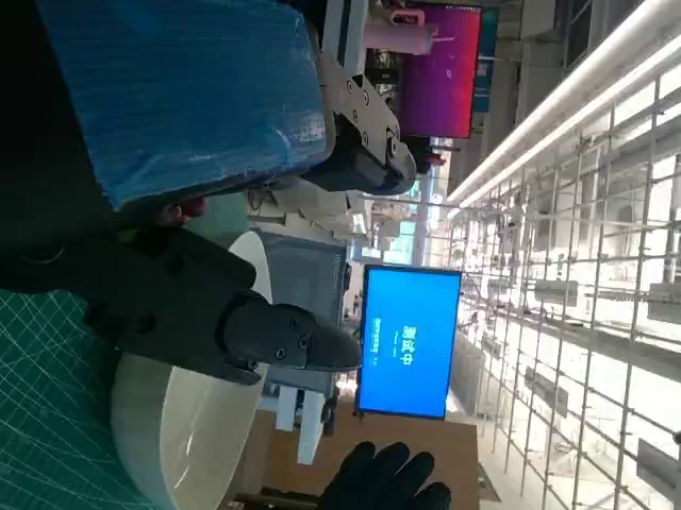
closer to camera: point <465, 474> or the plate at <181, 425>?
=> The plate at <181, 425>.
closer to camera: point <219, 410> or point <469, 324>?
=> Point <219, 410>.
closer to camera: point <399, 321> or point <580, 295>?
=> Point <399, 321>.
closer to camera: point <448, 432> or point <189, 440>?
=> Point <189, 440>.
